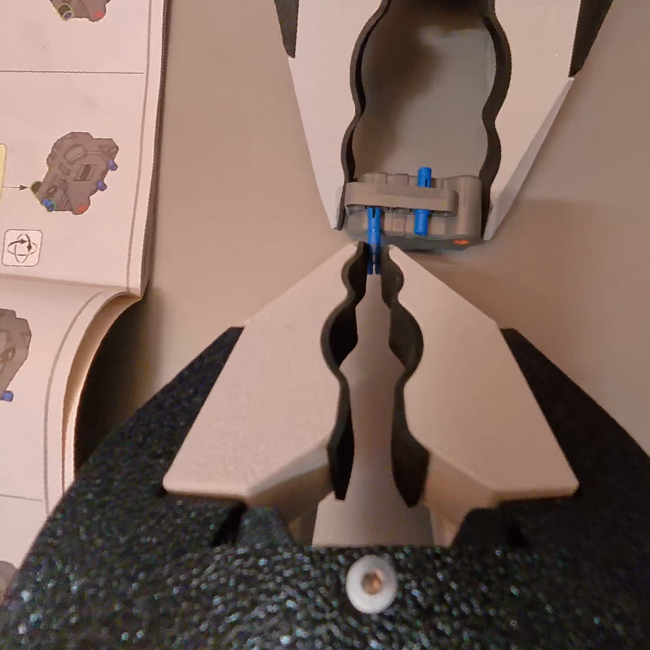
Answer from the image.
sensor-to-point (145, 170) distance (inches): 7.7
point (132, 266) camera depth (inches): 7.6
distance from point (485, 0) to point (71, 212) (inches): 7.3
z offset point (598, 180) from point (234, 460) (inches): 3.8
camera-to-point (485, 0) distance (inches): 4.5
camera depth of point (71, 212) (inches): 7.8
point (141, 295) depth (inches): 7.6
